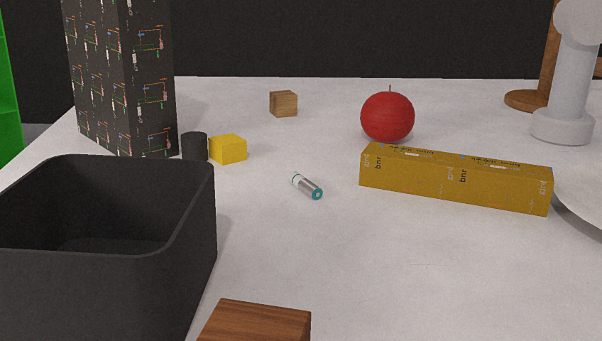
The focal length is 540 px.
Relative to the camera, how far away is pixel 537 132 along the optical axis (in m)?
0.753

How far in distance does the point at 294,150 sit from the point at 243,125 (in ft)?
0.413

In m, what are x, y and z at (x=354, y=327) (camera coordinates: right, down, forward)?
(0.037, 0.109, 0.377)

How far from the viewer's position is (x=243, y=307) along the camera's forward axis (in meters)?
0.308

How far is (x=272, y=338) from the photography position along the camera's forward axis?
0.285 metres

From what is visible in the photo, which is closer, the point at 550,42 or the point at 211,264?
the point at 211,264

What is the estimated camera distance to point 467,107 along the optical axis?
904 mm

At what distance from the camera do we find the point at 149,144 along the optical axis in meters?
0.640

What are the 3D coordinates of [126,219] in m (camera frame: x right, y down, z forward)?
(-0.150, 0.042, 0.467)

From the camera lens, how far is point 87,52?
2.140 feet

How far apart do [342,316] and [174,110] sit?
1.188 feet

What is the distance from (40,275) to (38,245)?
127 mm

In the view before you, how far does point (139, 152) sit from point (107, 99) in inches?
2.94

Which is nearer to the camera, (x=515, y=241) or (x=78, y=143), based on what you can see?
(x=515, y=241)

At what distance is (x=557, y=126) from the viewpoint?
729mm

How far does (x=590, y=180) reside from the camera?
59.9cm

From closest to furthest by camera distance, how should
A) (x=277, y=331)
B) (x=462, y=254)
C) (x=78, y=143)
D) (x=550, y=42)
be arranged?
(x=277, y=331) < (x=462, y=254) < (x=78, y=143) < (x=550, y=42)
